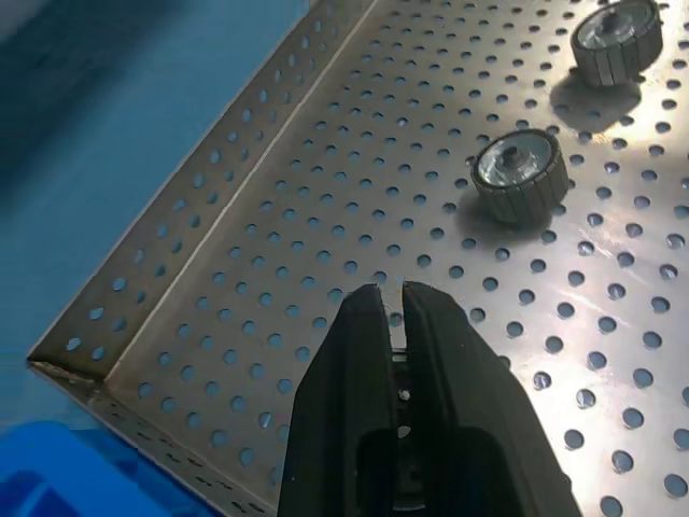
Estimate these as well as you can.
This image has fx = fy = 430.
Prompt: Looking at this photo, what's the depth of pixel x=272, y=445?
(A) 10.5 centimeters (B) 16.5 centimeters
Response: B

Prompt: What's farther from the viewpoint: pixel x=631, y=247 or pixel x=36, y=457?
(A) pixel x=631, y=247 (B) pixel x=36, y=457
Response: A

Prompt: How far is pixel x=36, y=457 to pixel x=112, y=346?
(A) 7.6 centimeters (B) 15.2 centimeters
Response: A

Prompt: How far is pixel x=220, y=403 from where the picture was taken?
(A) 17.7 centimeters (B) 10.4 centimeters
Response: A

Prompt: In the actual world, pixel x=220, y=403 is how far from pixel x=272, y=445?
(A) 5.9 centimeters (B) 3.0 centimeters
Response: B

